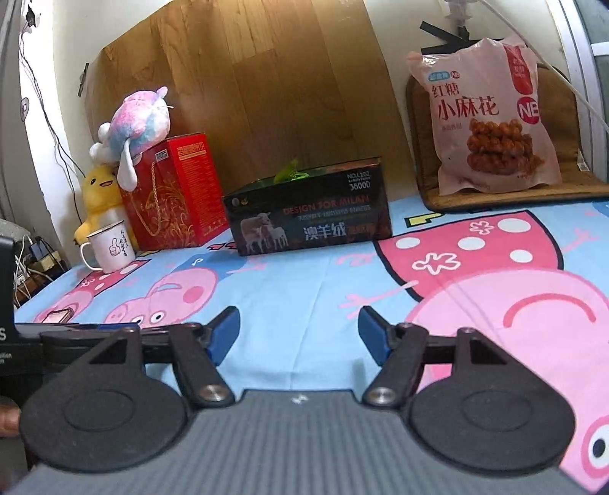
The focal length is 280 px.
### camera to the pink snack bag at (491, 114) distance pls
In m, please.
~0.300 m

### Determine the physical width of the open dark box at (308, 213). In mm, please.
~84 mm

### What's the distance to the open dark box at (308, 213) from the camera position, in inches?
~12.7 in

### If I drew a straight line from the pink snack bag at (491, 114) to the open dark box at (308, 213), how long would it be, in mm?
~300 mm

